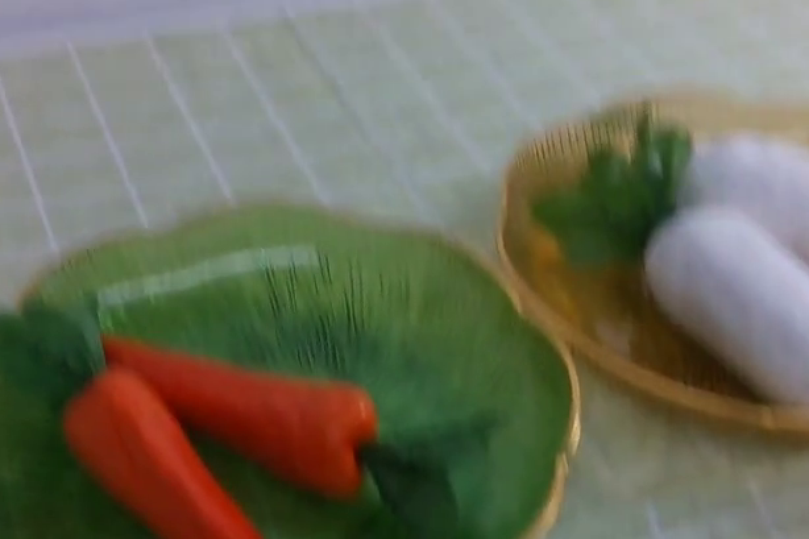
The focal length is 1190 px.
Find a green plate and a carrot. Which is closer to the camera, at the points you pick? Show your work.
Green plate: at (298, 290), depth ≈ 56.0 cm
Carrot: at (40, 345), depth ≈ 49.0 cm
Comparison: 49.0 < 56.0
Closer to the camera: carrot
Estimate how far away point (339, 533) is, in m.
0.477
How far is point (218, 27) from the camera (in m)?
0.767
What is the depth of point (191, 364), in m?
0.504
